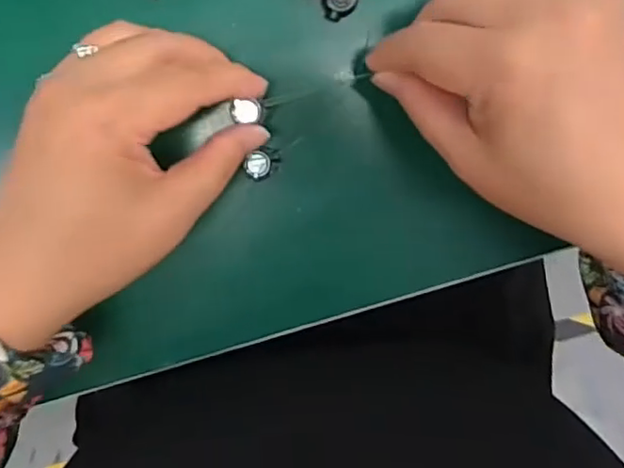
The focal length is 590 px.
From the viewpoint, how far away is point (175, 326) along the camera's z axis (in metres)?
0.30

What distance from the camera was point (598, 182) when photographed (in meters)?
0.20

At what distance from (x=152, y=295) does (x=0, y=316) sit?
92 millimetres

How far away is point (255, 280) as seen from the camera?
316 millimetres

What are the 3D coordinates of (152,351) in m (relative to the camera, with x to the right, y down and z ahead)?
(-0.081, 0.056, 0.295)

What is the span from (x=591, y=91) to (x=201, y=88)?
0.13 m

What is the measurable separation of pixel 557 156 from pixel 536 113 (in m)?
0.02

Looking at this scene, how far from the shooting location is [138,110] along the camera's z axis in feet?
0.63

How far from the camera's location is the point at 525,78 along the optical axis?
0.18 metres

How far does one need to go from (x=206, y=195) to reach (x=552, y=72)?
5.09 inches

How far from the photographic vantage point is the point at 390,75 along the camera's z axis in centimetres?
23.8

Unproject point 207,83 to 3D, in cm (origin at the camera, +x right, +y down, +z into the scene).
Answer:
(-3.9, -5.7, 21.2)

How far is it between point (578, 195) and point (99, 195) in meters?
0.16

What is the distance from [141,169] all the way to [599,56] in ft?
0.51

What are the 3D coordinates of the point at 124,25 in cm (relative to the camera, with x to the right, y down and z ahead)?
(-7.6, -8.4, 22.4)

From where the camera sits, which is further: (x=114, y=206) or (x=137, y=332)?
(x=137, y=332)

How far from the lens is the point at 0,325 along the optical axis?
20.8 cm

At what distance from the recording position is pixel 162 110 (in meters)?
0.20

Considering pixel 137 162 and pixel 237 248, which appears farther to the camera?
pixel 237 248

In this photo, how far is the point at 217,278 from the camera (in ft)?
1.01
